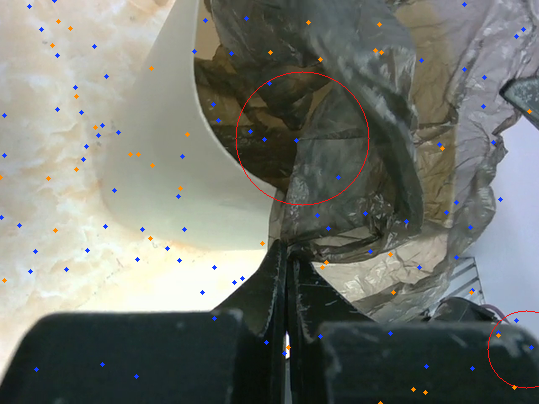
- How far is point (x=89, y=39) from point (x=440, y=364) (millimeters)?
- About 456 millimetres
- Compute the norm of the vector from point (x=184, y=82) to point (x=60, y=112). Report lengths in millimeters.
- About 273 millimetres
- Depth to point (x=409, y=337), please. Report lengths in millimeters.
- About 32 millimetres
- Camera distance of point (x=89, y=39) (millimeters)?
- About 392 millimetres
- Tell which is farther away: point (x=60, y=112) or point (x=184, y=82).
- Point (x=60, y=112)
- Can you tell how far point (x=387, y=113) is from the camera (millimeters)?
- About 111 millimetres
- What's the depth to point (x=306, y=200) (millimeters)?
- About 123 millimetres
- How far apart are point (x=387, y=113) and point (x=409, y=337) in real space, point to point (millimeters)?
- About 92 millimetres
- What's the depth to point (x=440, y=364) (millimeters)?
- About 30 millimetres
